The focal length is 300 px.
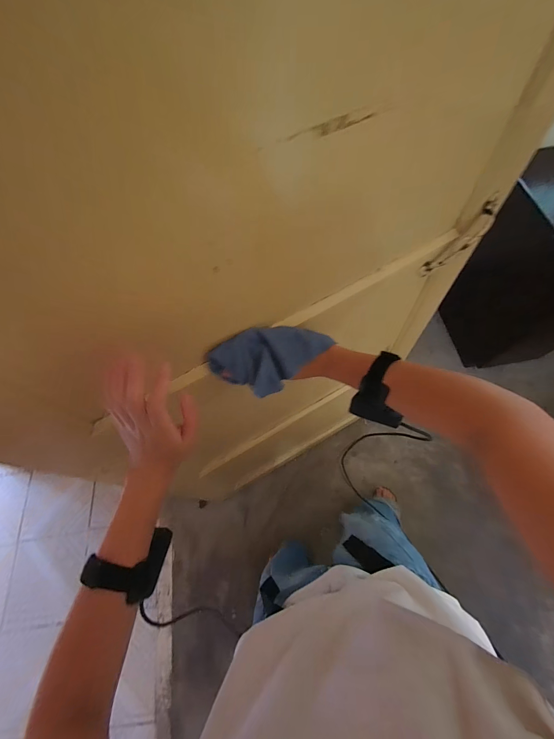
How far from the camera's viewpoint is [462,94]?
14.27 inches

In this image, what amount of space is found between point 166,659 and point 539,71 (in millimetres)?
1679

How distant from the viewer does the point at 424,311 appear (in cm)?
71.8

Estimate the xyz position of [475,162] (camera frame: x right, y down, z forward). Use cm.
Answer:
(26.6, -27.7, 40.1)

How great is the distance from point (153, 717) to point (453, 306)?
2045 mm

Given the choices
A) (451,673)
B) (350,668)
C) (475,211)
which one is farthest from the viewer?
(475,211)

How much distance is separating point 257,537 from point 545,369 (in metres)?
1.716

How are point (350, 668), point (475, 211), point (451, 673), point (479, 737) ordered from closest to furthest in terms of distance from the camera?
point (479, 737) < point (451, 673) < point (350, 668) < point (475, 211)

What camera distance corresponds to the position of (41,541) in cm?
131.8

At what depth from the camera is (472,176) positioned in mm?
417

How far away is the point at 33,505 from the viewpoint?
1.334 metres

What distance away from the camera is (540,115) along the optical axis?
0.365m

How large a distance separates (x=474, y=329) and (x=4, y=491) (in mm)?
2267

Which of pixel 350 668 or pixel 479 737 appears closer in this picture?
pixel 479 737

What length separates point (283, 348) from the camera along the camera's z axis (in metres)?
0.409

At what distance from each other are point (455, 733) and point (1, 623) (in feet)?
5.962

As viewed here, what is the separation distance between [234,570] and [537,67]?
150.5 centimetres

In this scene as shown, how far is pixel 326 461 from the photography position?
1.389 metres

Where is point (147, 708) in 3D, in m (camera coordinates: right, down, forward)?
(-0.452, 1.182, 1.045)

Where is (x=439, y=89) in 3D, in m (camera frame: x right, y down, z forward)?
(0.199, -0.344, 0.368)

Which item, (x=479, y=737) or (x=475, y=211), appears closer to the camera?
(x=479, y=737)

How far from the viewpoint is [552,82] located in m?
0.333

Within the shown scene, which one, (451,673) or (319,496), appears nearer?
(451,673)
